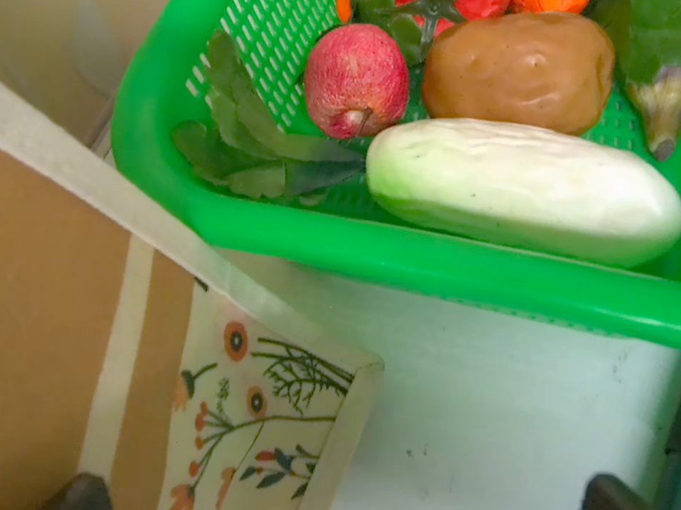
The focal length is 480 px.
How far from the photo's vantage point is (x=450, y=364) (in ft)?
0.699

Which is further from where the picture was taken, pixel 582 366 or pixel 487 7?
pixel 487 7

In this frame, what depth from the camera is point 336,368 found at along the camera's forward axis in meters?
0.200

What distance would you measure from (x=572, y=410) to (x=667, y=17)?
0.180m

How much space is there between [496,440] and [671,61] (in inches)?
7.35

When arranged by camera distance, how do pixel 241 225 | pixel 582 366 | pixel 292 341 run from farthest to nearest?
1. pixel 582 366
2. pixel 292 341
3. pixel 241 225

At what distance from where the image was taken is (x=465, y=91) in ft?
0.721

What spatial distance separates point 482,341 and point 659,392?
0.070m

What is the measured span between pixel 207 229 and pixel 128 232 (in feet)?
0.112

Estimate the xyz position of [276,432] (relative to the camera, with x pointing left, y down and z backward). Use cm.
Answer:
(2.3, 6.1, -18.1)

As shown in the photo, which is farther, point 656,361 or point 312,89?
point 312,89

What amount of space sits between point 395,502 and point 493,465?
0.134 feet

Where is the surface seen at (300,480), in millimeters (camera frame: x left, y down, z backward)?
(15, 80, -189)

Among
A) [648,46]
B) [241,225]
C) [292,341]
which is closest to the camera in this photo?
[241,225]

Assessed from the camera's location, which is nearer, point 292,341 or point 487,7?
point 292,341

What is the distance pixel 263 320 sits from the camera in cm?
17.3

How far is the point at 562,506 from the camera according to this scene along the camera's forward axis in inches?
7.21

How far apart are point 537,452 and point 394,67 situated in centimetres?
16.9

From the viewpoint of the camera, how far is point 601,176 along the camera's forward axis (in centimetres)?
18.2

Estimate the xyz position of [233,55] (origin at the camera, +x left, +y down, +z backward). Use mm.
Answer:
(49, -86, -216)

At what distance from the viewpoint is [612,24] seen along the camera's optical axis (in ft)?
0.764

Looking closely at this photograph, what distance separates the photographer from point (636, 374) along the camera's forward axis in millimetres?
198

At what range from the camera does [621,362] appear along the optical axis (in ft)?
0.657
